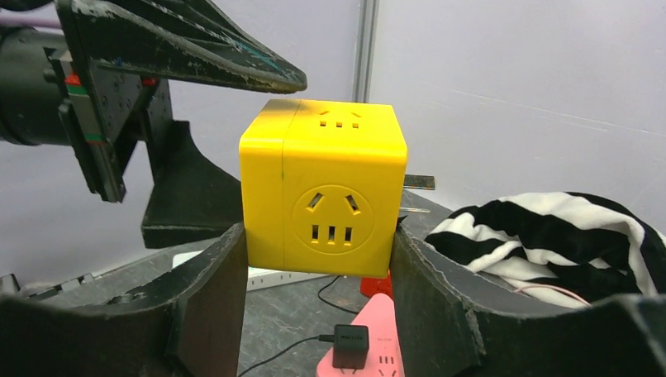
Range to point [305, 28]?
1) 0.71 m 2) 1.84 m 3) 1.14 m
1
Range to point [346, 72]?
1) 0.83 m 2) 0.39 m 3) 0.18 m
1
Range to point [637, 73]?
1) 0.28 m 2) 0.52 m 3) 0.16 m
2
